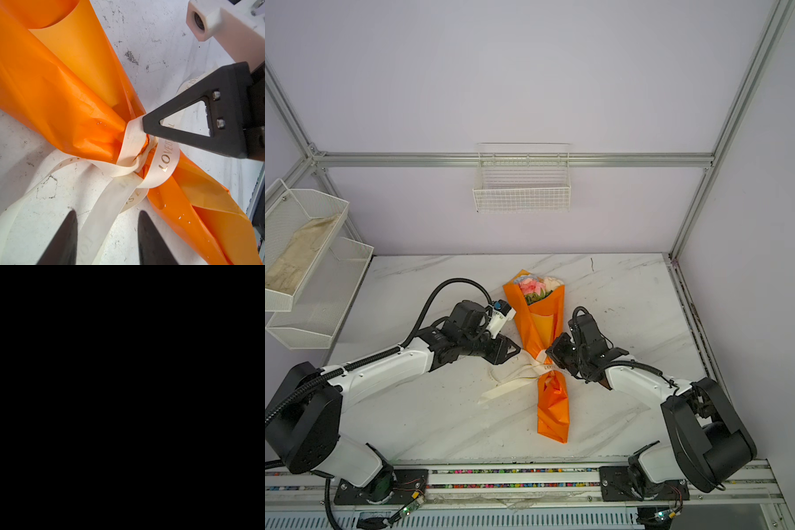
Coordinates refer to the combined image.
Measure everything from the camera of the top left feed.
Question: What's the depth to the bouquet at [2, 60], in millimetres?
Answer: 111 mm

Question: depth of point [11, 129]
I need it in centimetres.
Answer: 16.9 cm

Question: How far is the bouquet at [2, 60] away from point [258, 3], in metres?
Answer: 0.204 m

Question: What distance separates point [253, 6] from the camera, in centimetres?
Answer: 14.8 cm

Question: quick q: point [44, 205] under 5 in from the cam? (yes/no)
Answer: No

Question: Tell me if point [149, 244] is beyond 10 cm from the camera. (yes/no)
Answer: No

